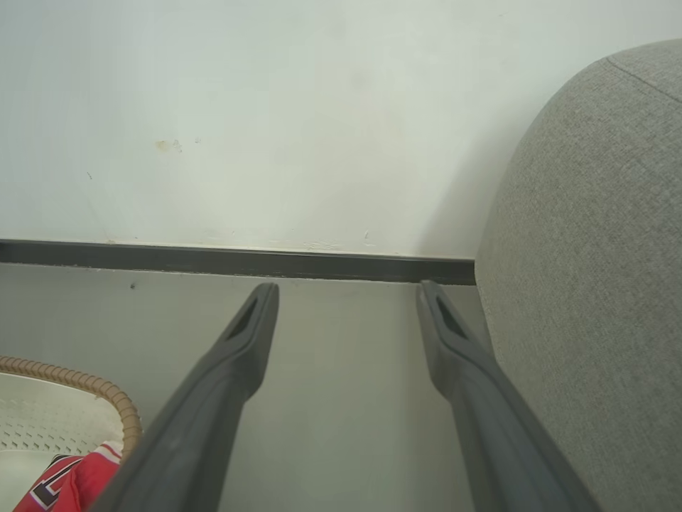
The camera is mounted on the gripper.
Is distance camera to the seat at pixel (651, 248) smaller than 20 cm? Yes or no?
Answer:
Yes
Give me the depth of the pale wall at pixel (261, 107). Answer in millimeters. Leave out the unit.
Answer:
382
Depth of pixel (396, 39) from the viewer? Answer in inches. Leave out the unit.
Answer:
12.7
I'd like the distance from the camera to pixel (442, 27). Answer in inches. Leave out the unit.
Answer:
12.2
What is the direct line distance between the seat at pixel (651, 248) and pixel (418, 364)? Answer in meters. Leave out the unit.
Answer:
0.300
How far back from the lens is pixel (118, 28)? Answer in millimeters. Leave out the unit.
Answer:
354
